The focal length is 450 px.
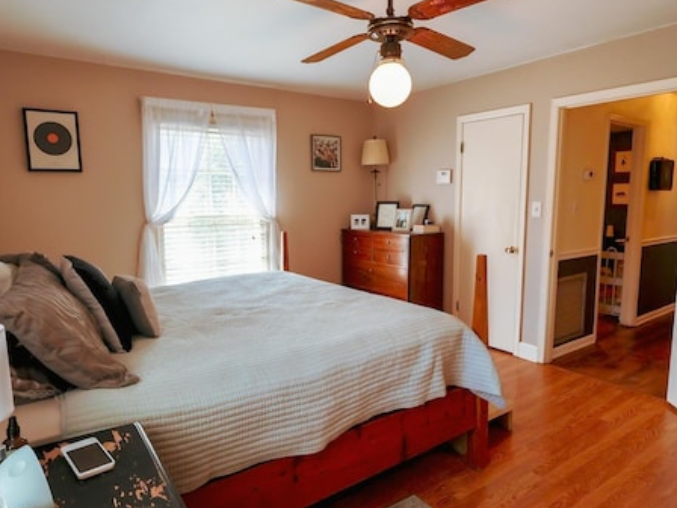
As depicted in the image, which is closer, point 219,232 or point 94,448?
point 94,448

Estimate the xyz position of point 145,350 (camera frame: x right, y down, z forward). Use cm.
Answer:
(-79, 39, 186)

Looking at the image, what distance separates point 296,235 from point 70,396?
3.28 meters

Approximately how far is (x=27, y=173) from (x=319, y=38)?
7.60 feet

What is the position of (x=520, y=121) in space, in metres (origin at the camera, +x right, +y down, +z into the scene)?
(1.47, -1.06, 3.62)

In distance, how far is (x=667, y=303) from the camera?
493 centimetres

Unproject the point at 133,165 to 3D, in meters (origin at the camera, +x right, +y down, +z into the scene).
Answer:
(-1.67, -0.72, 3.73)

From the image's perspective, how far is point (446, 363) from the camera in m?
2.13

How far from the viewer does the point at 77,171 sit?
350cm

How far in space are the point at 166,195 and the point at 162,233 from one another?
1.07 ft

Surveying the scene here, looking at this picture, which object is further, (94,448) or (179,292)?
(179,292)

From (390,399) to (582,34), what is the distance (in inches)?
104

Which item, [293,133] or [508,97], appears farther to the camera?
[293,133]

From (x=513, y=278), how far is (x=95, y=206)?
11.3 ft

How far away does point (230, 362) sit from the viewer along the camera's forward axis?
5.56ft

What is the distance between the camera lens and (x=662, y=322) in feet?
15.2

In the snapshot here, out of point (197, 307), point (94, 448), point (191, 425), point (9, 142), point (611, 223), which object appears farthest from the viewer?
point (611, 223)

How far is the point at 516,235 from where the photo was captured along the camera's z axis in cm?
375

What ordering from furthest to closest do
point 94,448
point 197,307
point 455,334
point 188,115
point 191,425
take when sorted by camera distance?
1. point 188,115
2. point 197,307
3. point 455,334
4. point 191,425
5. point 94,448

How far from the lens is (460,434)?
7.50 ft

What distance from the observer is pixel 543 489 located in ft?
6.85

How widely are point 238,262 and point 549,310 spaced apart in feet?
9.08

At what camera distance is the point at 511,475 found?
7.21ft
